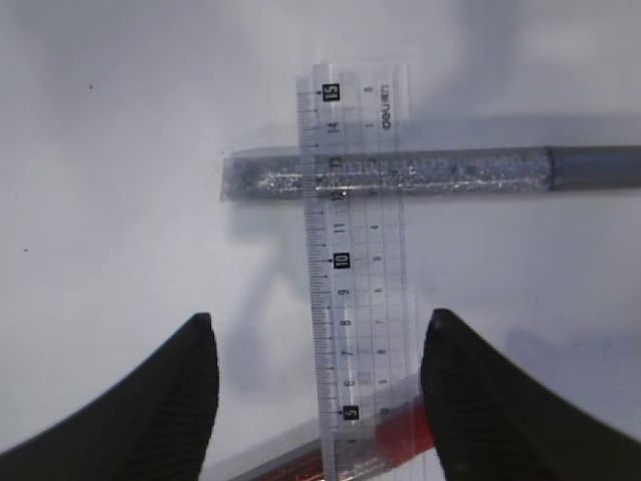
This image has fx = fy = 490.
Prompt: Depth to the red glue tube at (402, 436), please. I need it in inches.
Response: Relative to the camera, the red glue tube at (402, 436) sits at a depth of 6.5 inches.

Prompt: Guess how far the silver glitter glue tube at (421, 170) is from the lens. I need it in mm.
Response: The silver glitter glue tube at (421, 170) has a depth from the camera of 148 millimetres.

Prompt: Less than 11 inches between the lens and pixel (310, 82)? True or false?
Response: True

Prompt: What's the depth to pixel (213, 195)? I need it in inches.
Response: Relative to the camera, pixel (213, 195) sits at a depth of 6.5 inches.

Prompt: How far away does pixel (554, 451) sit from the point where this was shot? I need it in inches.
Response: Pixel (554, 451) is at a depth of 2.6 inches.

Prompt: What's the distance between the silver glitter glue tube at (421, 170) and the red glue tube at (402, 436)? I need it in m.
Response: From the silver glitter glue tube at (421, 170) to the red glue tube at (402, 436) it is 0.088 metres.

